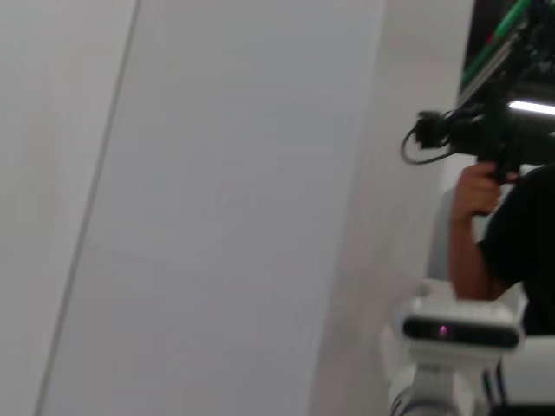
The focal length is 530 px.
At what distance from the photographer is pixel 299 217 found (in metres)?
0.783

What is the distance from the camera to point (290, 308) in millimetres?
768

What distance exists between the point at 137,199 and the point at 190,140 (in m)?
0.119

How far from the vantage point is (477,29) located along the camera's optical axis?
2637 mm

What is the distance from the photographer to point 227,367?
2.497ft

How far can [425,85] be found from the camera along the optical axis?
5.098 feet

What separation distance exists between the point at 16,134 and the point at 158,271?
0.896ft

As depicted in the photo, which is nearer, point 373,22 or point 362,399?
point 373,22

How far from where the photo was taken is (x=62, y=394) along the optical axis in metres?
0.762

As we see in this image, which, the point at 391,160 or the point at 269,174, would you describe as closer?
the point at 269,174

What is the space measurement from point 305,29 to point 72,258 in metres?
0.493

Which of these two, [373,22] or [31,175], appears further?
[373,22]

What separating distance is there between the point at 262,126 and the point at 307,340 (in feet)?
1.065

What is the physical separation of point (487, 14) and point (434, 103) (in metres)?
1.414

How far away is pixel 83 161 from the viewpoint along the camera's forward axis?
782 millimetres

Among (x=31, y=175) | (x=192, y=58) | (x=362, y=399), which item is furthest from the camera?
(x=362, y=399)

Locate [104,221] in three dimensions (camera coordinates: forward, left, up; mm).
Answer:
(792, 250, -17)

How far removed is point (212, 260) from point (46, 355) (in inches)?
10.69

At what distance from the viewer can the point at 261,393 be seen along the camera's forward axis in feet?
2.477

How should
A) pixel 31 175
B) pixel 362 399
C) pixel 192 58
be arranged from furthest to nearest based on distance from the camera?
1. pixel 362 399
2. pixel 192 58
3. pixel 31 175

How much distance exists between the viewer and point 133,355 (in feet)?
2.519

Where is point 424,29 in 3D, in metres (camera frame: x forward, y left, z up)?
(1.572, -0.450, 0.533)

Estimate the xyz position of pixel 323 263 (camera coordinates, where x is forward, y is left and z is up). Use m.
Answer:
(0.774, -0.075, -0.079)
